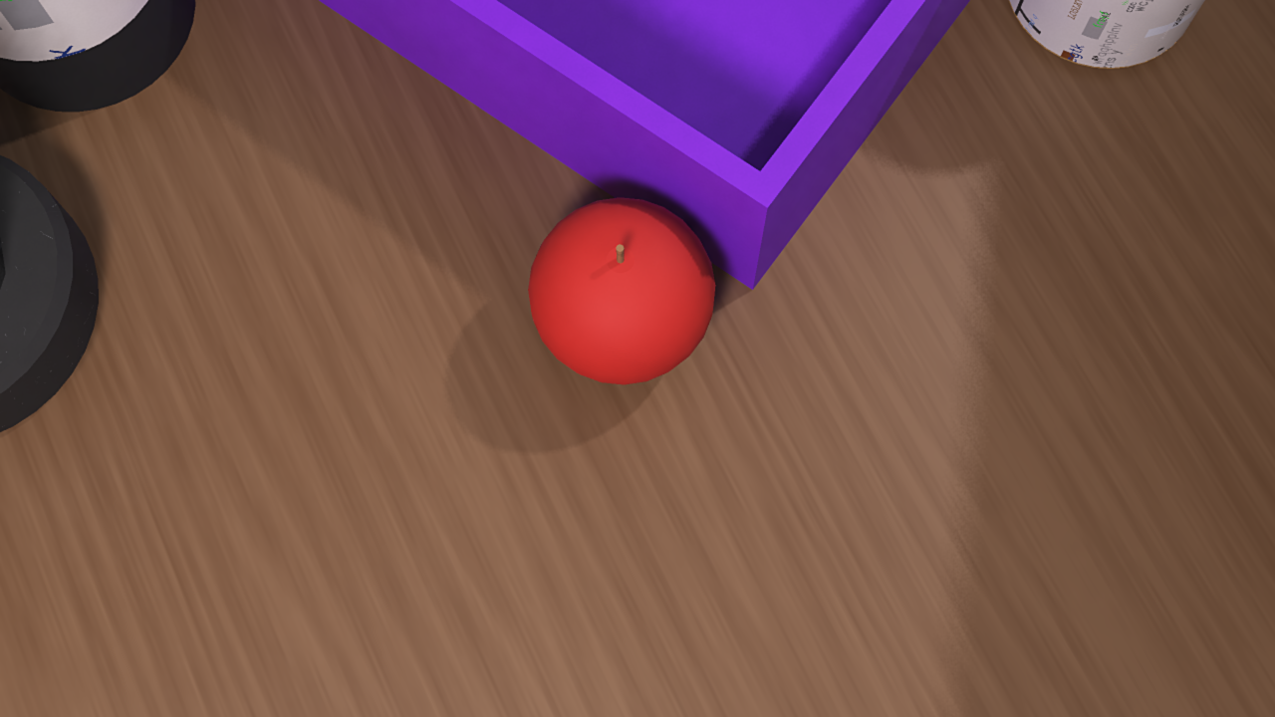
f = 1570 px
What is the depth value of the spot at pixel (634, 197)? I need it in inches. Roughly is fine. Don't use digits.
Twenty-three inches.

Tell me the distance from the camera to the spot at pixel (245, 485). I need it in inches. Roughly is fine. Don't use digits.
Twenty-two inches.

Along the viewing direction, how far away is the spot at pixel (281, 490)? I need it in inches. Roughly is fine. Don't use digits.
Twenty-two inches.

How far is the spot at pixel (67, 448) from the spot at pixel (281, 490)? I need it in inches. Roughly is fine. Don't use digits.
Three inches.

Quick one: depth of the spot at pixel (67, 448)? I need it in inches. Roughly is fine. Don't use digits.
Twenty-two inches.

Looking at this photo, what's the depth of the spot at pixel (339, 204)? I need it in inches. Roughly is fine. Don't use digits.
Twenty-three inches.

Let me know the depth of the spot at pixel (52, 204). I need it in inches. Roughly is fine. Don't use digits.
Twenty-two inches.

